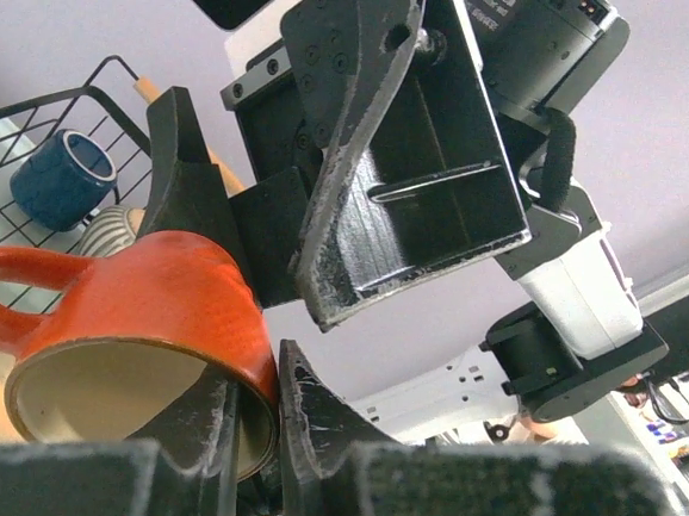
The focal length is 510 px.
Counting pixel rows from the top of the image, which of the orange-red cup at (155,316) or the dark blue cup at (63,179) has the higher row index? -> the orange-red cup
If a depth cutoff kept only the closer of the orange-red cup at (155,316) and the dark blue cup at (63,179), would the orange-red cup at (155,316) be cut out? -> no
